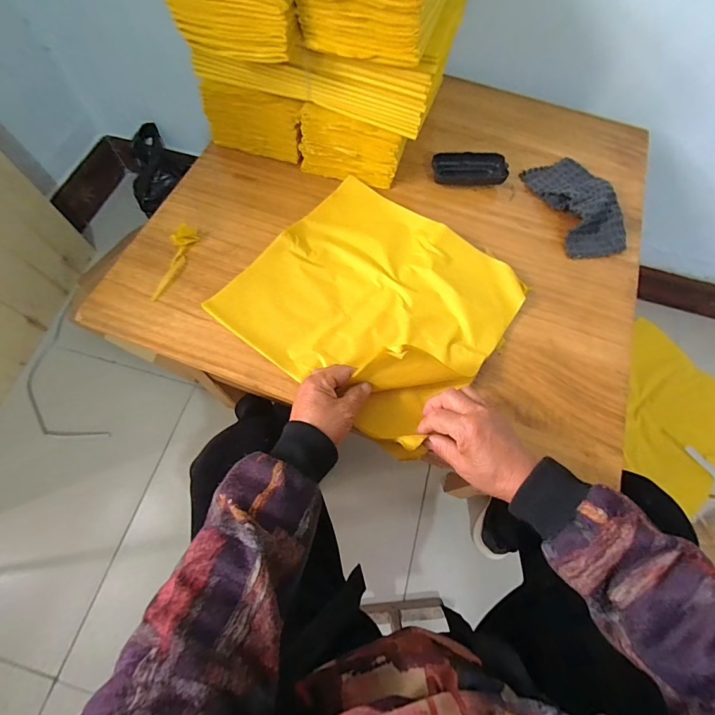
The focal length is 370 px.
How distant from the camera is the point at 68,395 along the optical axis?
0.898m

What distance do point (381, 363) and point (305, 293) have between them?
161 mm

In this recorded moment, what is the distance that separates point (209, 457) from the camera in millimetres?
447

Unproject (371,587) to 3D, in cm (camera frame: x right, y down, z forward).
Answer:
(2.9, 46.6, 75.3)

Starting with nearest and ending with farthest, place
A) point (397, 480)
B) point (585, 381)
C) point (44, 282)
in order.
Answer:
1. point (585, 381)
2. point (397, 480)
3. point (44, 282)

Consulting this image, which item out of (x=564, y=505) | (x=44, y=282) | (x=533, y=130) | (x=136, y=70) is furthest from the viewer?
(x=136, y=70)

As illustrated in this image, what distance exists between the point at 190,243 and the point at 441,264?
0.342 metres

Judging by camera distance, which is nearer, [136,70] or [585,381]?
[585,381]

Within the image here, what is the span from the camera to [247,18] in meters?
0.403

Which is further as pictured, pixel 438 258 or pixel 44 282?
pixel 44 282

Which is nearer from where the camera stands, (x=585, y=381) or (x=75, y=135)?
(x=585, y=381)

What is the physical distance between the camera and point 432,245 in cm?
50.7

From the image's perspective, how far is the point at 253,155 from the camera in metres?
0.581

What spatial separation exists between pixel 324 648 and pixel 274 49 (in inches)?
25.47

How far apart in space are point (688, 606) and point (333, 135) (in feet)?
1.987

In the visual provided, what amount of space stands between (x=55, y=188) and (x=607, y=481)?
1335 millimetres

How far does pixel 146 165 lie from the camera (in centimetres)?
100.2

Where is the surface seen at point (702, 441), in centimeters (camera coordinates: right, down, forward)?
(65.5, 15.9, 70.5)

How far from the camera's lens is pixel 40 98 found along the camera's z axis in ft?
2.949

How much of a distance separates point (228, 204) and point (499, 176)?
16.10 inches

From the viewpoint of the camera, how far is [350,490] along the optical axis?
32.61 inches

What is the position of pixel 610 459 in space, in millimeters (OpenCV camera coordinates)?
(283, 114, 415)

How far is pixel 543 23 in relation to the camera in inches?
24.77
